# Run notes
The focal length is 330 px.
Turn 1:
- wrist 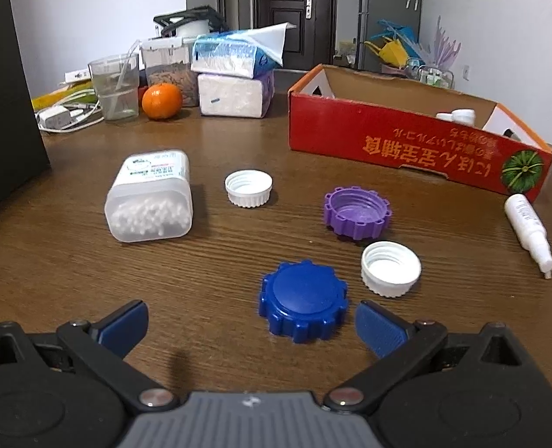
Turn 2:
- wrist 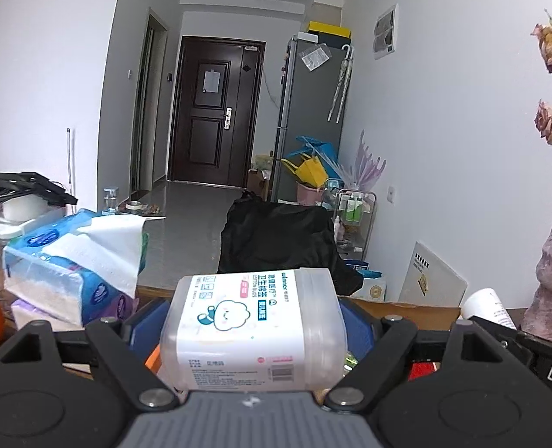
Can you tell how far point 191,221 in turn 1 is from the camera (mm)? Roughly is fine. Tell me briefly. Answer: Looks like 239 mm.
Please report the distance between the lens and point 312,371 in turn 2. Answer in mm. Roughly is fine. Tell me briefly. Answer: 116 mm from the camera.
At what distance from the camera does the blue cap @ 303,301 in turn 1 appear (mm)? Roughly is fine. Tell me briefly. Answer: It's 180 mm away.
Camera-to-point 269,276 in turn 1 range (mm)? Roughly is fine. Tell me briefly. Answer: It's roughly 198 mm from the lens.
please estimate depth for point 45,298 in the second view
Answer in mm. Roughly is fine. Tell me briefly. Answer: 227 mm from the camera.
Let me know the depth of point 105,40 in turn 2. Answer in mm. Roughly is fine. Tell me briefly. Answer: It's roughly 1959 mm from the lens.
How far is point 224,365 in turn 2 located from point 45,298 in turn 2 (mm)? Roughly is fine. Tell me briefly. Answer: Around 212 mm, point to point.
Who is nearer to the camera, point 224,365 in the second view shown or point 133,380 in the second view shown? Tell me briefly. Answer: Point 133,380 in the second view shown, it seems.
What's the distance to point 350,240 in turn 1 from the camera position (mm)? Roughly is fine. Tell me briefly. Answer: Close to 251 mm.
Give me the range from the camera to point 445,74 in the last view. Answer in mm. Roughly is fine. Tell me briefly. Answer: I'd say 1200 mm.
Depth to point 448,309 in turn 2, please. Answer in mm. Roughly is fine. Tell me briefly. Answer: Maybe 355 mm.
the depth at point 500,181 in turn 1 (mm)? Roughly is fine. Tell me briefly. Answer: Somewhere near 316 mm.
